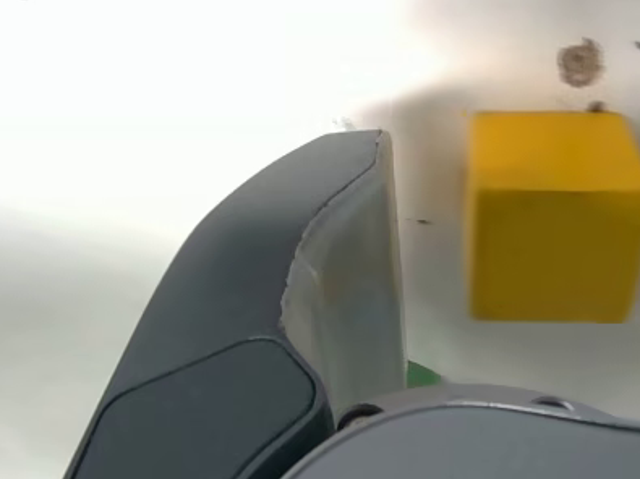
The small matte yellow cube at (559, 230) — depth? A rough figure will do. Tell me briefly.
I'd say 14 centimeters.
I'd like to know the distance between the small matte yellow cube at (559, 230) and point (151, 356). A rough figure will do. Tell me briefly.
roughly 9 centimeters
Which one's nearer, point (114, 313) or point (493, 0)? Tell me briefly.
Point (493, 0), it seems.
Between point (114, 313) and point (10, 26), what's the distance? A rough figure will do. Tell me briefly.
It's about 10 centimeters.
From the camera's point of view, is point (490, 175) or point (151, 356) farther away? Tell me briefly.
The more distant is point (490, 175).
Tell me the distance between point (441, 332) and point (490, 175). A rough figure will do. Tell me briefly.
Roughly 9 centimeters.
